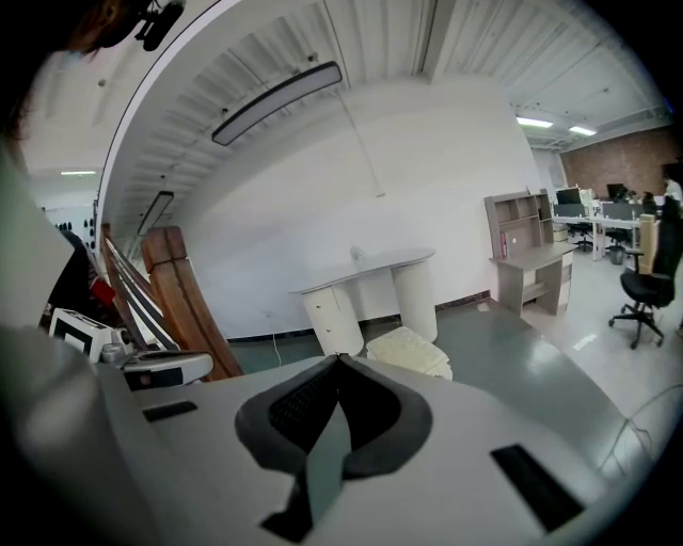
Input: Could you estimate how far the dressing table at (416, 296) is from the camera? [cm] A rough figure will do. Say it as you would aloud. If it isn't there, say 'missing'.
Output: One hundred five centimetres
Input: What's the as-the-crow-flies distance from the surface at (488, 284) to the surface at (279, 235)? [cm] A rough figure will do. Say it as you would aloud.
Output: Two hundred twenty-six centimetres
